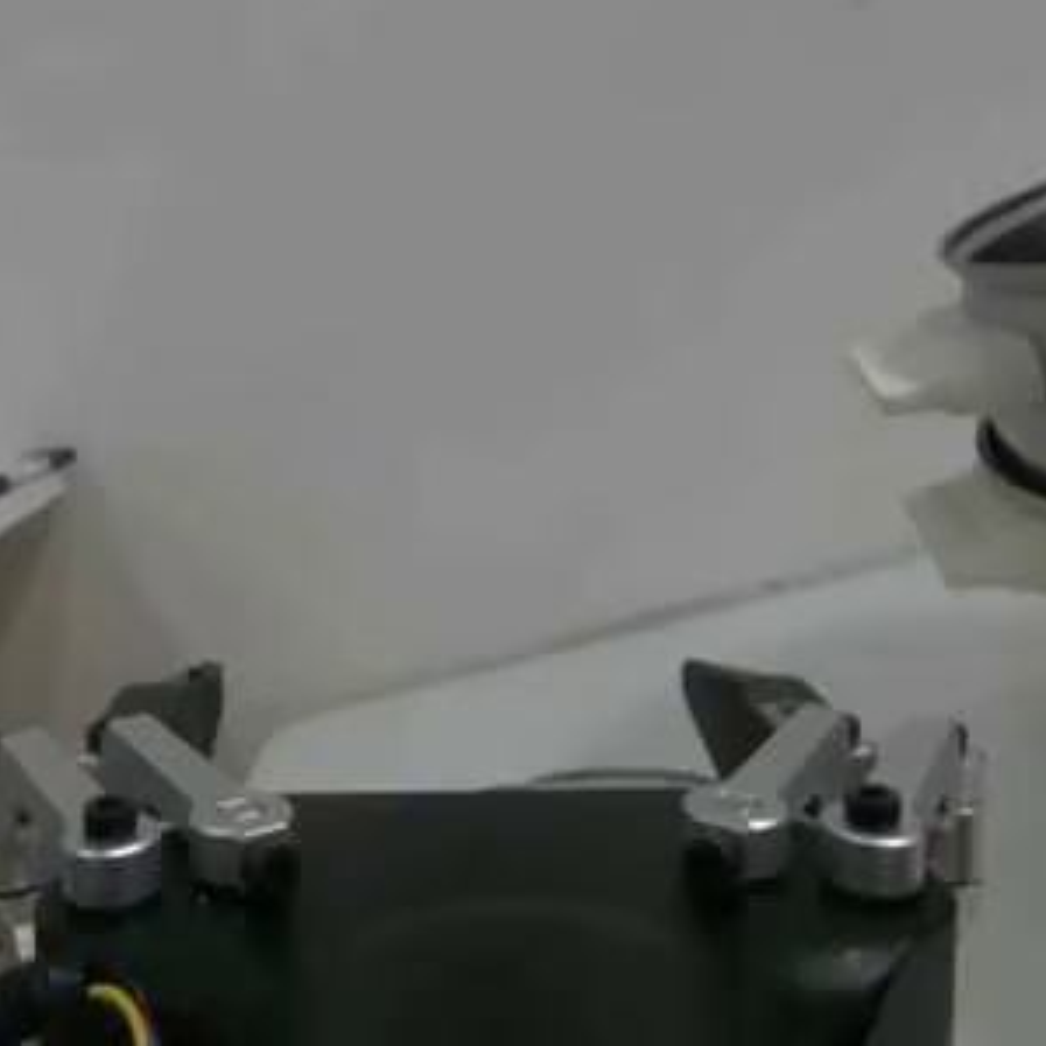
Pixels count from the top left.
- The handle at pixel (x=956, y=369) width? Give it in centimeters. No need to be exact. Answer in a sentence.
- The breadth of the handle at pixel (x=956, y=369) is about 6 centimeters.
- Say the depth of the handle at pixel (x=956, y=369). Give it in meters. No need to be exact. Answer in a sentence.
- In camera coordinates, the handle at pixel (x=956, y=369) has a depth of 0.34 meters.
